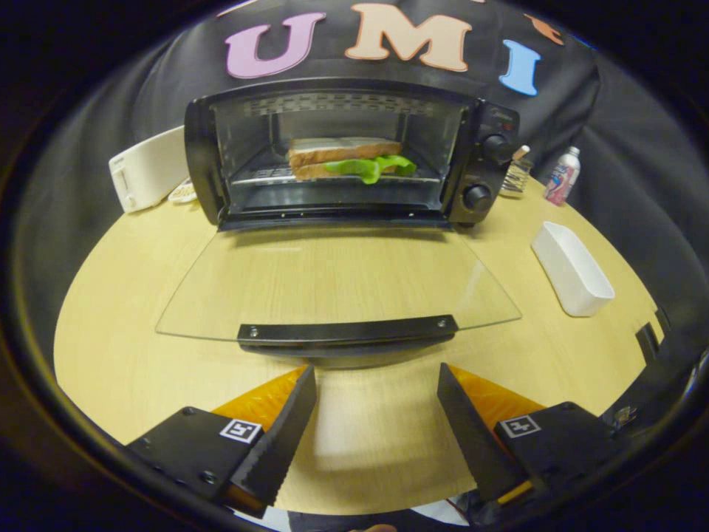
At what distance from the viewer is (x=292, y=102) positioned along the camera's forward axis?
19.8 centimetres

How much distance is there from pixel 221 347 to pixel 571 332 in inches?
12.99

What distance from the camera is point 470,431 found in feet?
0.223

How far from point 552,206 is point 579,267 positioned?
12.28 inches

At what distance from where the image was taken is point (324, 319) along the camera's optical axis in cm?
17.8

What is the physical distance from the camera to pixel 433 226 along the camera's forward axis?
236mm

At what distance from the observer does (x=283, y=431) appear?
0.242 feet

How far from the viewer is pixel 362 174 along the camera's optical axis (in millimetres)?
198

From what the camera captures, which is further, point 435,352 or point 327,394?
point 435,352

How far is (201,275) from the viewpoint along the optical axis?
0.202 meters

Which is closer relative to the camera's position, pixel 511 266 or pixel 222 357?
pixel 222 357

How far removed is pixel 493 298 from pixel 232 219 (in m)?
0.271

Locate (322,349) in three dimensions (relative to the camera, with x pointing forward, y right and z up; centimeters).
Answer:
(13.0, -1.9, -5.4)

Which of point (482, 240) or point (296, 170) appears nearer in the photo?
point (296, 170)

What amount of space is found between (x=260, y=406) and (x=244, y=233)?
21.1cm

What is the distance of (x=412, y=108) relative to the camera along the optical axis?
0.719 feet

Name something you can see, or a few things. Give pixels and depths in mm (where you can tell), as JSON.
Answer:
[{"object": "small glass jar", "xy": [515, 175]}, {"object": "black toaster oven", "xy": [344, 155], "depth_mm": 189}, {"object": "round wooden table", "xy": [122, 355]}, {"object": "dark handle", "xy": [347, 332], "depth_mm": 127}, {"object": "bottle", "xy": [563, 175], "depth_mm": 349}, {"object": "white appliance", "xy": [145, 168]}]

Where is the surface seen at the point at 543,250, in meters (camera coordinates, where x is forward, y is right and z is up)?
(0.233, 0.233, 0.026)
